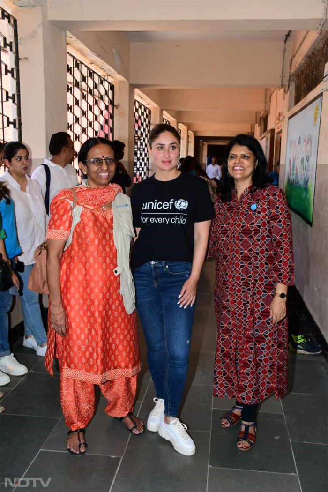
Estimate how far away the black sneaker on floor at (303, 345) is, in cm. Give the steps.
Endpoints: (288, 344), (321, 348)
True span ≈ 25.6 cm
Span in pixels = √((321 − 288)² + (348 − 344)²) = 33 px
Focal length ≈ 430 px
Depth = focal length × true span / span in pixels = 430 × 25.6 / 33 = 333.6 cm
